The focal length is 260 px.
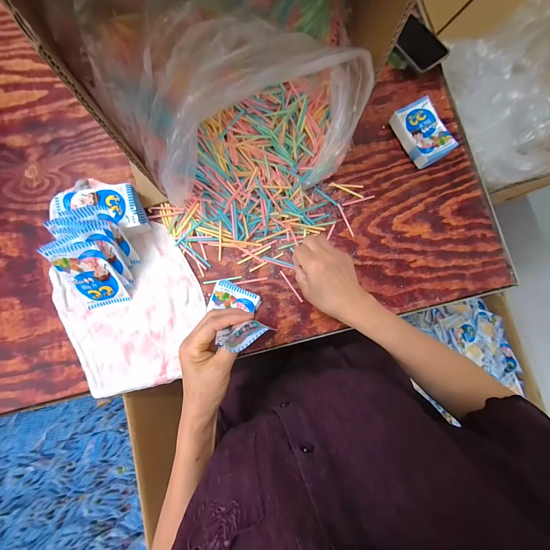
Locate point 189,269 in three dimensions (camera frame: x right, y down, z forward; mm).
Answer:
(-136, -9, 409)

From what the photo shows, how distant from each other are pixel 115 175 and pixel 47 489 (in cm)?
59.2

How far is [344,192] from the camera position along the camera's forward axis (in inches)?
17.78

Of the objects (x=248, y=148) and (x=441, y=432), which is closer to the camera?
(x=441, y=432)

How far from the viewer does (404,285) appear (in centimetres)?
43.3

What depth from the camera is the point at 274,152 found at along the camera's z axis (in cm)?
41.5

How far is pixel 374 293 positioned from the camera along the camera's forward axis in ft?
1.41

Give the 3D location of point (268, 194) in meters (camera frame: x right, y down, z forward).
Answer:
(-0.011, -0.130, 0.417)

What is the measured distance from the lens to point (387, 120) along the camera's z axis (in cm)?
47.1

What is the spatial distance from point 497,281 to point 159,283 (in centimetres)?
56.5

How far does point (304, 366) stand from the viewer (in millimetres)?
450

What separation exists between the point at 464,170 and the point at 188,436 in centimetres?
60.5

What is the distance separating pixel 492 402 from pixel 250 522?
29.0 centimetres

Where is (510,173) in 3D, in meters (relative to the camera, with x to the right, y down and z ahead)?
(0.402, -0.174, 0.439)

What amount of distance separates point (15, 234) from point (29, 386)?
0.23m

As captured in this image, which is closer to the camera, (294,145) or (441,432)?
(441,432)

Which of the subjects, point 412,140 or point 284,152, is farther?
point 412,140

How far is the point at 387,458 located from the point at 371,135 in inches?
19.02

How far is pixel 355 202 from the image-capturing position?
448 millimetres

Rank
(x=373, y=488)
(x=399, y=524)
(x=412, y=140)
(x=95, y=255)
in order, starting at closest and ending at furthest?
(x=399, y=524)
(x=373, y=488)
(x=95, y=255)
(x=412, y=140)

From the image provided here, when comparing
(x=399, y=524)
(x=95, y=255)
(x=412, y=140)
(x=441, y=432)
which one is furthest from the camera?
(x=412, y=140)

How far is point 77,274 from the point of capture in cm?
36.0

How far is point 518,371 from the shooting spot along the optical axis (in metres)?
0.79
